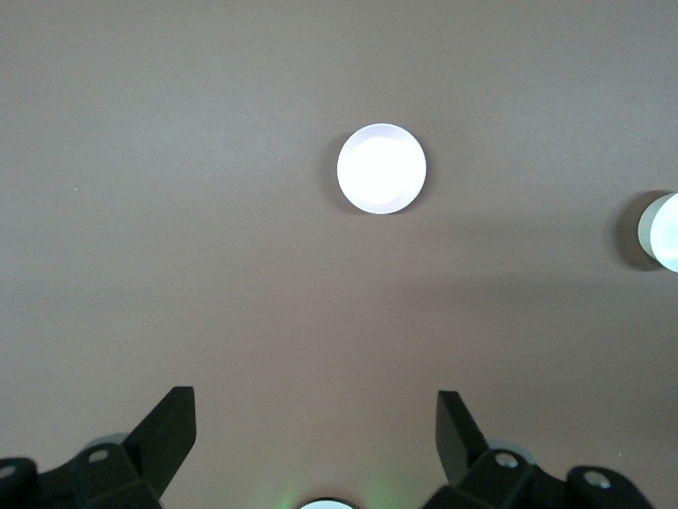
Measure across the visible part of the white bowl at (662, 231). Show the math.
Physical size ~ 8.9 cm
Edges: (657, 198), (657, 262)
Size in pixels = 262 - 198 = 64 px
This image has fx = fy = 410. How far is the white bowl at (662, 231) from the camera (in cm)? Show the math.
Distance = focal length * physical size / size in pixels = 410 * 8.9 / 64 = 57.0 cm
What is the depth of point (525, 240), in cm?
60.6
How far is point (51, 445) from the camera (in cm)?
69.9
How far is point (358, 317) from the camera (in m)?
0.64
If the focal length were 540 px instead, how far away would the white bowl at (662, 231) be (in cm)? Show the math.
Distance = focal length * physical size / size in pixels = 540 * 8.9 / 64 = 75.1 cm
